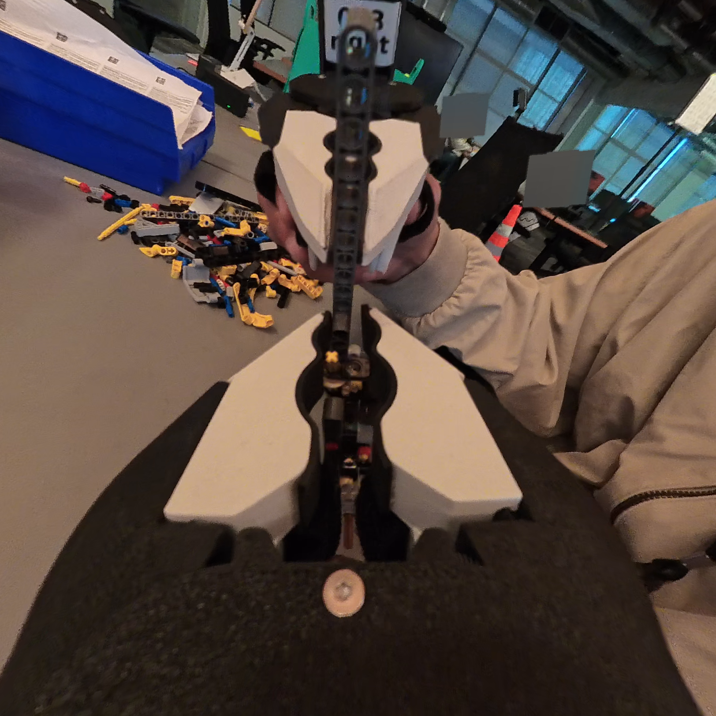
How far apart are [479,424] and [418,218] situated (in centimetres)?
18.2

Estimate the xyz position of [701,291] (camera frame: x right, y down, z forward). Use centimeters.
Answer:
(29.7, -5.8, 31.1)

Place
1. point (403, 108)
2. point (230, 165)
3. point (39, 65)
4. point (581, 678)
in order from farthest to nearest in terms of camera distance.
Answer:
point (230, 165) > point (39, 65) > point (403, 108) > point (581, 678)

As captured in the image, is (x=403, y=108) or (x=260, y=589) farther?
(x=403, y=108)

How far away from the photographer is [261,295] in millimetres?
368

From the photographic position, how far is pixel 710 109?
2.610 meters

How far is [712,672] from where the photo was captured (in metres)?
0.199

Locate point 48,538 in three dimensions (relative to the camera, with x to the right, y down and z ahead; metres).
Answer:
(-0.141, 0.082, 0.162)

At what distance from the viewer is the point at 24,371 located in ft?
0.685

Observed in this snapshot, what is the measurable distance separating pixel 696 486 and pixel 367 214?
0.323 meters

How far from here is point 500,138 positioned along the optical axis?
127.9 centimetres

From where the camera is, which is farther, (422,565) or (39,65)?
(39,65)

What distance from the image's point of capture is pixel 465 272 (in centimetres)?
34.7

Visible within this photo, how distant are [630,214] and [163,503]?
5166 millimetres

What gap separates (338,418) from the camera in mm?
132

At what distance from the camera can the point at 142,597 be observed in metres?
0.053

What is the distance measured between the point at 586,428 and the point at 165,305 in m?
0.445

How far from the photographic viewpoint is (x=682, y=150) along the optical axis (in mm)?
4907

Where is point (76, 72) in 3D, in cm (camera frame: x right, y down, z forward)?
(-27.0, -27.4, 32.6)

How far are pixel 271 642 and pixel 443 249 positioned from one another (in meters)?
0.305

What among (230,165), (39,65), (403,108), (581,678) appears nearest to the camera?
(581,678)

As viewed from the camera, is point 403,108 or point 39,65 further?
point 39,65

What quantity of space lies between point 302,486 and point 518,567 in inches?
1.54
